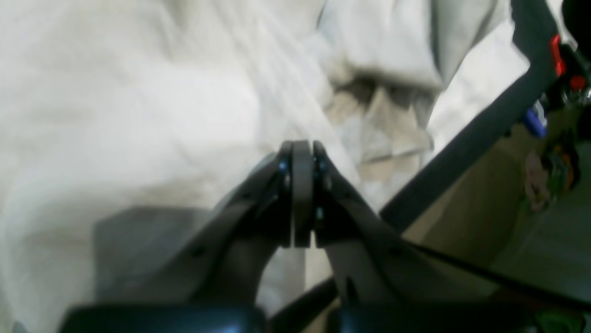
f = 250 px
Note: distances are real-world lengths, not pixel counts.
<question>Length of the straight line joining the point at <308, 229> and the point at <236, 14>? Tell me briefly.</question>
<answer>Around 11.3 centimetres.</answer>
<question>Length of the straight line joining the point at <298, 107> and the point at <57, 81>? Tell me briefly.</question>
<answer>Around 10.4 centimetres.</answer>
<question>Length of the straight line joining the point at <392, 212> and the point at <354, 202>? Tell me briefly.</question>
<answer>Around 13.1 centimetres.</answer>
